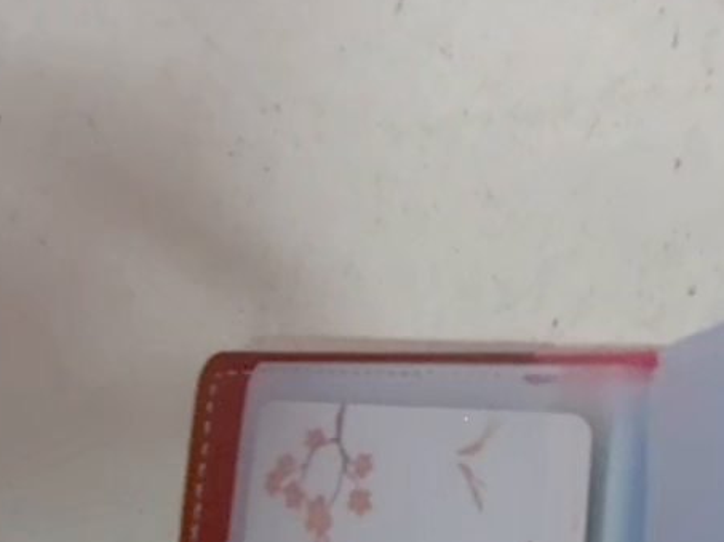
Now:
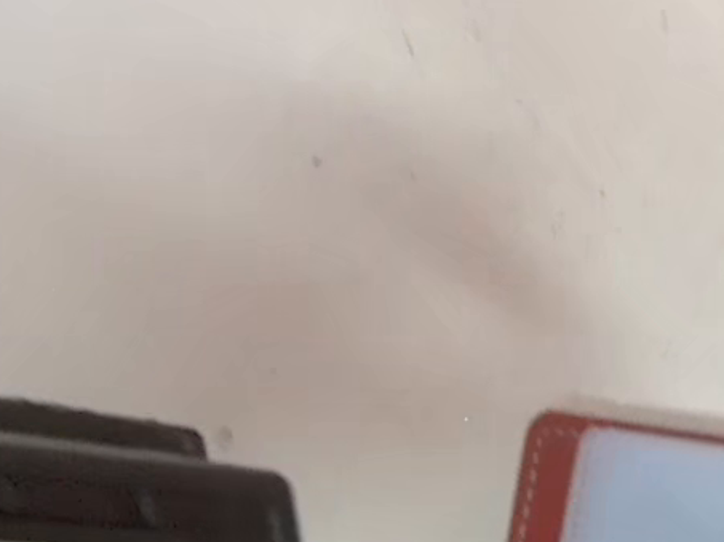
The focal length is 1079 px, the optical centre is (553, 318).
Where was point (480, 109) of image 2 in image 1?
[153, 36]
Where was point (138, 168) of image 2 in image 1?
out of view
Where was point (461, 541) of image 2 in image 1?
[151, 515]
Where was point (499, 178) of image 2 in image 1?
[174, 107]
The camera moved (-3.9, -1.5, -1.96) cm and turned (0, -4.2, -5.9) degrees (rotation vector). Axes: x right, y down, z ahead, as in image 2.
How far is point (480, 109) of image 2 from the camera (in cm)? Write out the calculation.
Match in image 1: (153, 36)
Lens distortion: small, but non-square pixels can throw off triangulation
Depth: about 22.6 cm
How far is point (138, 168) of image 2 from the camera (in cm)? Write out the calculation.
Match in image 1: out of view, so can't triangulate
Depth: about 28.4 cm
